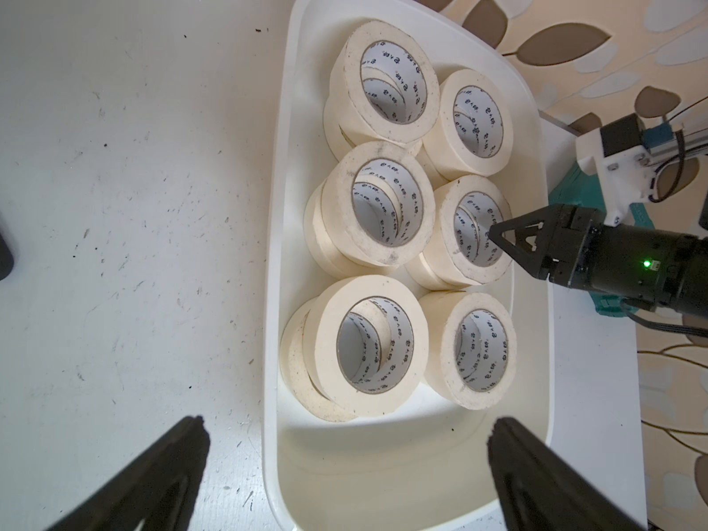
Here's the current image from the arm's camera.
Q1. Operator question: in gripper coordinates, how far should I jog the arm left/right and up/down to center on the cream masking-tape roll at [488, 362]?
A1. Right by 163 millimetres / down by 166 millimetres

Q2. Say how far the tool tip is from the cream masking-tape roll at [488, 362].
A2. About 307 millimetres

